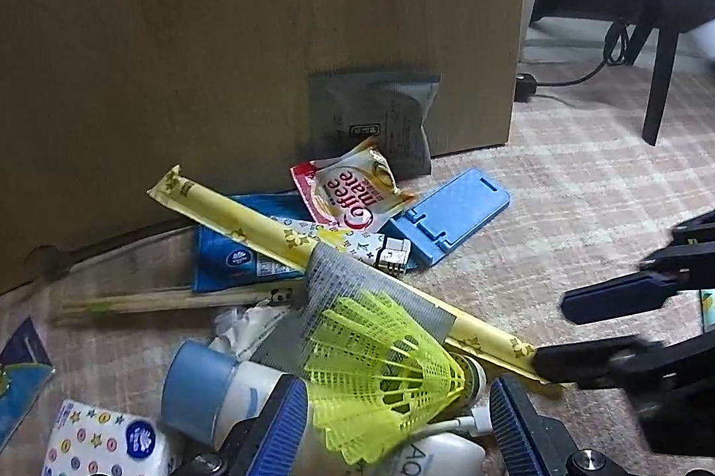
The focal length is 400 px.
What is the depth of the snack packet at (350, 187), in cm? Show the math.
Real span: about 5.4 cm
Edges: (312, 216), (386, 161)
Span in the image = sqrt((386 - 312)^2 + (216 - 161)^2) = 92 px
Depth = focal length * real span / span in the image = 400 * 5.4 / 92 = 23.5 cm
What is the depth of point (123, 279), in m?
0.215
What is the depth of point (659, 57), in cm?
26.8
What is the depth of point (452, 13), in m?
0.194
